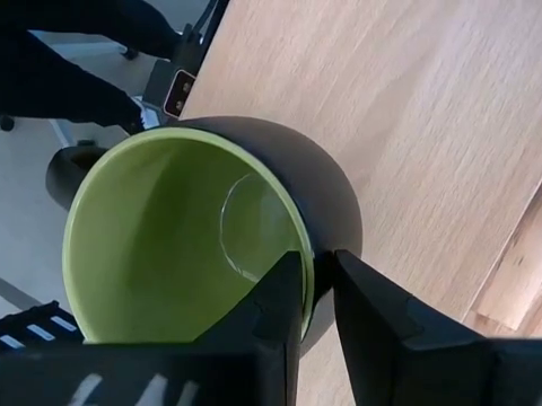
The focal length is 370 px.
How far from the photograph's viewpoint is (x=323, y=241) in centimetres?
10.5

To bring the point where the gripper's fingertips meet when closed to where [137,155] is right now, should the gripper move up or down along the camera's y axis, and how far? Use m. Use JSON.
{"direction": "up", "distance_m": 0.034}

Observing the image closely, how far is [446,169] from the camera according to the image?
0.190 m

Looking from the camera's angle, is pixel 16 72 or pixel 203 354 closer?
pixel 203 354

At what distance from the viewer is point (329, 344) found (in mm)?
210

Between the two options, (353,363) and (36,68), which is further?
(36,68)

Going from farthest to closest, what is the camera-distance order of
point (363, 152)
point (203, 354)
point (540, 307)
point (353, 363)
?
point (540, 307), point (363, 152), point (353, 363), point (203, 354)

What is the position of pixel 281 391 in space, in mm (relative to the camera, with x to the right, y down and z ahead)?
(2, 28, 53)

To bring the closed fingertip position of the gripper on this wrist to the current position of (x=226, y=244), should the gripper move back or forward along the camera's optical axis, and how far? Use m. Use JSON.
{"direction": "forward", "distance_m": 0.061}

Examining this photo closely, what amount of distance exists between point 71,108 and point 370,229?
2.852 feet

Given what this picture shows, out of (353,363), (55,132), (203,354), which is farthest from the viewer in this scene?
(55,132)

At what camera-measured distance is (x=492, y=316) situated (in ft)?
1.034

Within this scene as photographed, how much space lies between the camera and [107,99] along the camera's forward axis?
96.4 centimetres

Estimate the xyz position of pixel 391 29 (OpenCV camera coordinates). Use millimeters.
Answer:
(66, -94, 197)

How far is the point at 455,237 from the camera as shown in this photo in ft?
0.623

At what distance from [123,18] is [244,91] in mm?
770

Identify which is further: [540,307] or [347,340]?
[540,307]

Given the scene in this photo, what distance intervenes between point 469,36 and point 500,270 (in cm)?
21.7

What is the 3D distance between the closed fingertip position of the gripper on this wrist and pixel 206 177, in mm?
70

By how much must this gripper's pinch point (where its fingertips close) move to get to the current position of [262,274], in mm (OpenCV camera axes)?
(-19, 13, 56)

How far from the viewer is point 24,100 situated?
28.97 inches

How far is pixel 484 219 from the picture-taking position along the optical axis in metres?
0.186

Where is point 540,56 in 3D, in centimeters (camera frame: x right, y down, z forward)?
(13.5, -7.3, 17.7)

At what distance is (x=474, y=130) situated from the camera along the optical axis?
0.186 m

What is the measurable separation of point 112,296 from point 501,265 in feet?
1.032

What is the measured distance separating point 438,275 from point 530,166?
2.85 inches

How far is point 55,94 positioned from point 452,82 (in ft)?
2.728
